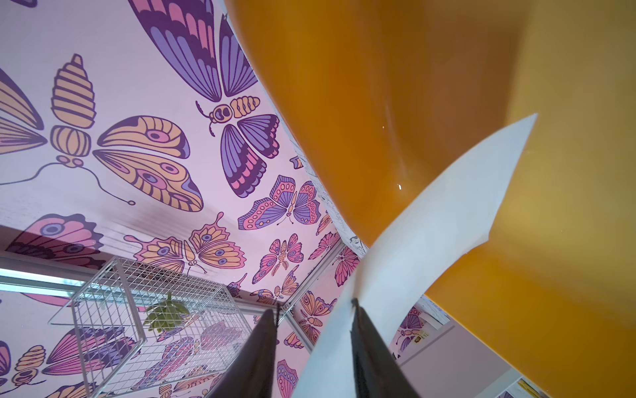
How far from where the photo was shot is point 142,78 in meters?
0.286

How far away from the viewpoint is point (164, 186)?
1.239 feet

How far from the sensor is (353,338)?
9.0cm

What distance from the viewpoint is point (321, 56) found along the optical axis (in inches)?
5.04

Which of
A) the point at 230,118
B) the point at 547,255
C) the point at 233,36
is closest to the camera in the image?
the point at 547,255

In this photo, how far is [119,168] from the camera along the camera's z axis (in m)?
0.320

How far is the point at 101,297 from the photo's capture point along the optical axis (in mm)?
359

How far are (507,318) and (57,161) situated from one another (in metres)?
0.489

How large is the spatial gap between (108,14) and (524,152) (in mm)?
388

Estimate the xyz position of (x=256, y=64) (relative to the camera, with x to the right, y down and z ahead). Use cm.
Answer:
(-2.9, -6.2, 11.5)

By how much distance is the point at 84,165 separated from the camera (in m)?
0.293

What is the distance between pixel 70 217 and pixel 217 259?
29.8cm

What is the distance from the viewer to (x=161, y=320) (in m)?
0.335

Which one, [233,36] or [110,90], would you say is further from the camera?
[233,36]

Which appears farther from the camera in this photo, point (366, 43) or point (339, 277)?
point (339, 277)

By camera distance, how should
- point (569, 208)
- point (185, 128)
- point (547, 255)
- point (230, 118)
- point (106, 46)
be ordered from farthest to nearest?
point (230, 118)
point (185, 128)
point (106, 46)
point (547, 255)
point (569, 208)

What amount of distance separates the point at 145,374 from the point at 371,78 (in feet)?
2.826

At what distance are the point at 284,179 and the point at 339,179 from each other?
392 mm

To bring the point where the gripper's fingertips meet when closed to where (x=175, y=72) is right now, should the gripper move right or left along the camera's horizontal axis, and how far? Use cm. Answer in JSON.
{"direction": "left", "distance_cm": 18.8}

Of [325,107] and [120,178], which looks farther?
[120,178]

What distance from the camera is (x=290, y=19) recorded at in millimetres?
108

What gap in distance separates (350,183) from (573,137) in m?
0.130

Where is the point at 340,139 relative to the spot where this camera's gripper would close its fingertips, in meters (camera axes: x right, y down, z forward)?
(0.020, -0.090, 0.074)

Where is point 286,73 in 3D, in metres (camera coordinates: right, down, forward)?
(-0.014, -0.063, 0.123)

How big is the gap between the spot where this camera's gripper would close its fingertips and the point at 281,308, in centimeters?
97.9

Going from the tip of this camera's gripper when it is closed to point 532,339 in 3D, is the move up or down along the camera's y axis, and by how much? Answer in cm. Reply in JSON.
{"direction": "down", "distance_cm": 4.3}

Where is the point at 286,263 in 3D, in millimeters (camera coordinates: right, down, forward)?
(-95, 238, 832)
